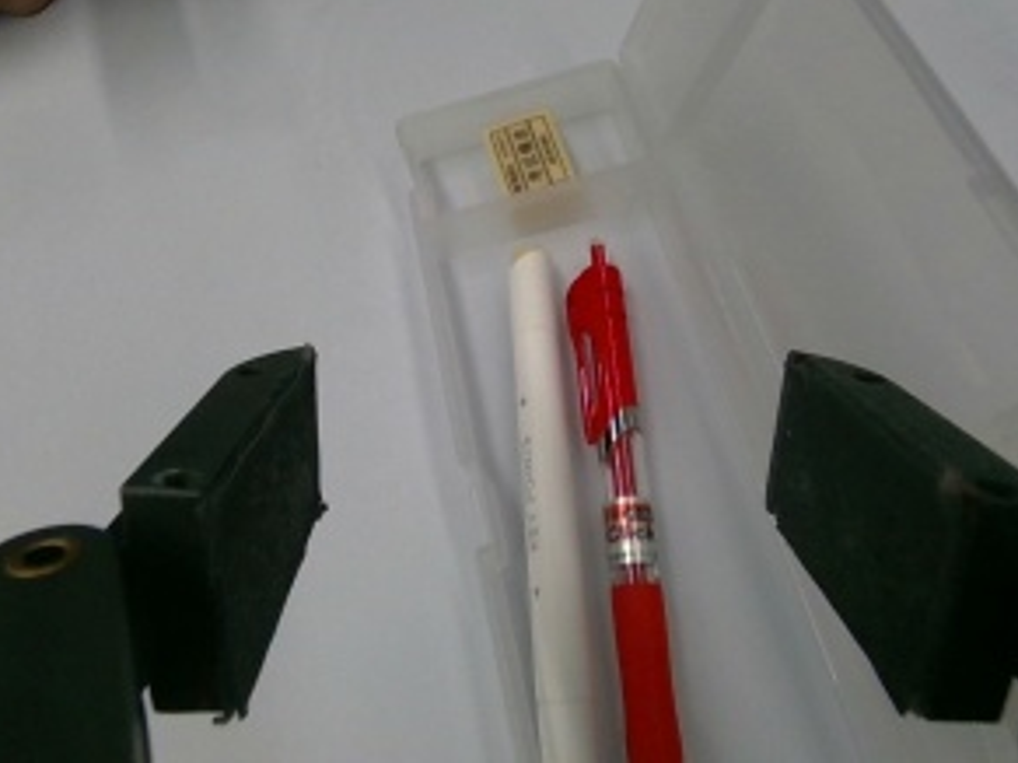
The white pen at (547, 502) is how far from the camera?
A: 11.3 centimeters
B: 18.2 centimeters
B
Grasp planning: width of the small yellowish eraser at (529, 152)?
A: 2.1 centimeters
B: 0.2 centimeters
C: 1.0 centimeters
D: 0.5 centimeters
A
Camera distance of the red pen at (624, 516)?
A: 12.4 centimeters
B: 17.7 centimeters
B
